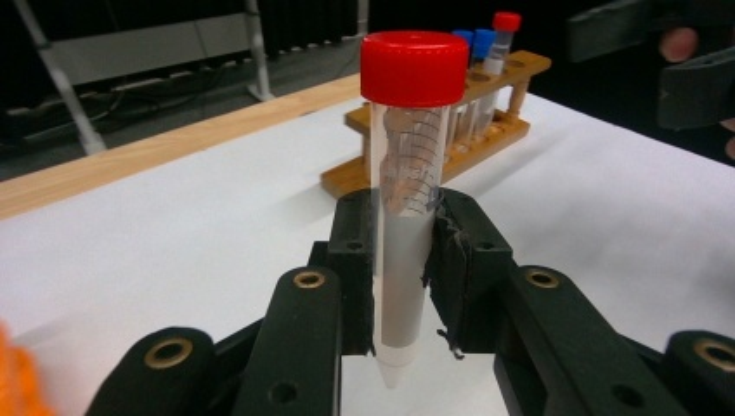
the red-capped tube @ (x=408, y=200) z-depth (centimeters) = 8
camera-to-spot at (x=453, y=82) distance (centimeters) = 7
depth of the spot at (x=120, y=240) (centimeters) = 28
